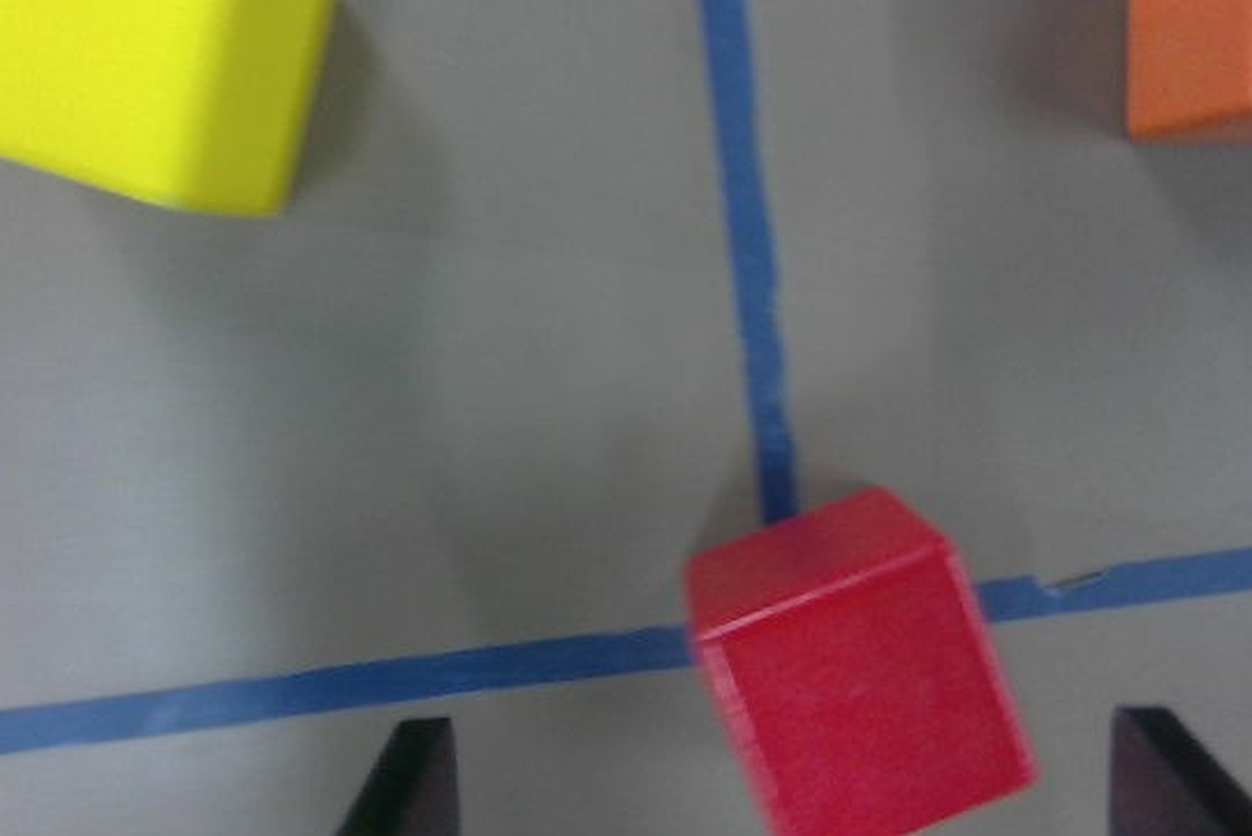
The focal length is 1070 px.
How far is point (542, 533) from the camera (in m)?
0.262
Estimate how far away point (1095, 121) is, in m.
0.257
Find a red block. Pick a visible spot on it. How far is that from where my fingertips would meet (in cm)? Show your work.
Where the fingertips would meet: pixel (774, 736), depth ≈ 16.0 cm
Red block: pixel (848, 658), depth ≈ 20.0 cm
Ahead = object depth - fingertip depth = 20.0 - 16.0 = 4.0 cm
Right of the fingertips ≈ 1.7 cm
Down from the fingertips ≈ 0.0 cm
Total distance = √(ahead² + right² + down²) = √(4.0² + 1.7² + 0.0²) = 4.3 cm
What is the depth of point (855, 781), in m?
0.201
